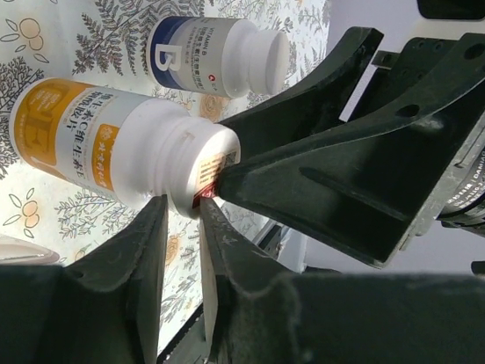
the bottle at x=111, y=139 left-right relation to gripper:
left
the white cap at x=268, y=40 left-right relation to gripper:
right
remaining stroke from the gripper tips to the white cap at x=268, y=40:
11.3 cm
